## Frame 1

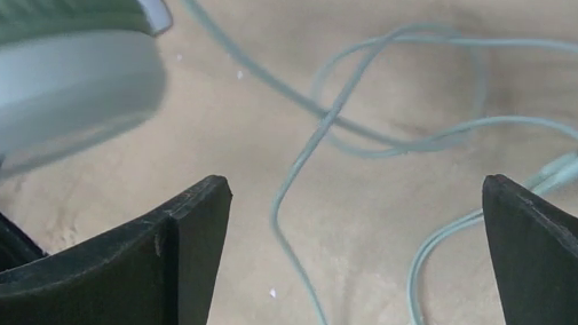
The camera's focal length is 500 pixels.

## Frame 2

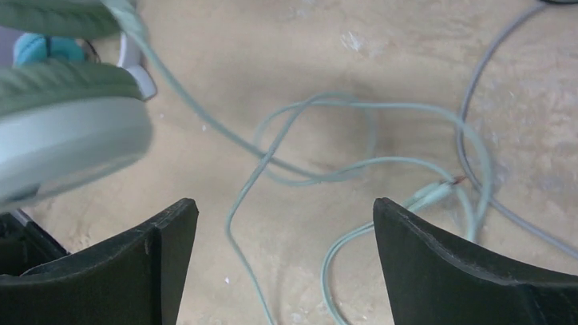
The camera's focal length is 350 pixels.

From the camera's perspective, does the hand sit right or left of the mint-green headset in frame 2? right
